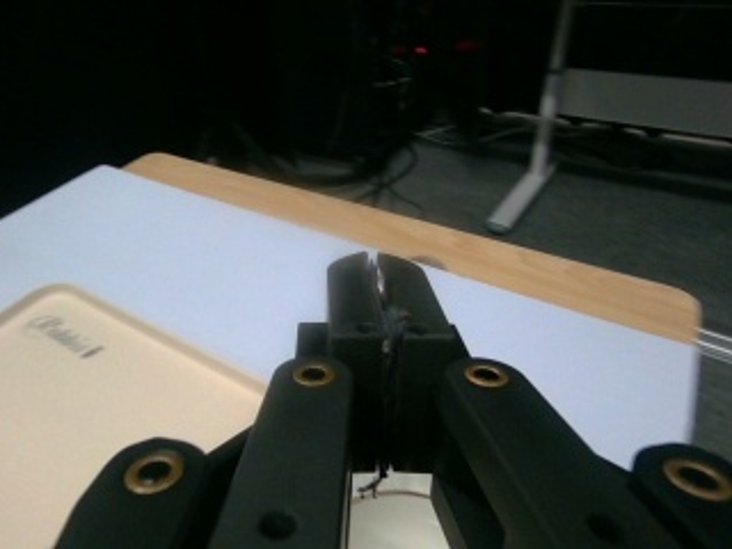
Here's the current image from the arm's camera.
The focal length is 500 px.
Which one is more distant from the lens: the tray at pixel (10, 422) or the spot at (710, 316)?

spot at (710, 316)

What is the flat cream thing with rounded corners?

A tray or board

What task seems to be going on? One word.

Gripping

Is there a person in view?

No, nobody is visible.

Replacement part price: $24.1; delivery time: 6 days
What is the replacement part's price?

The replacement part's price is $24.1.

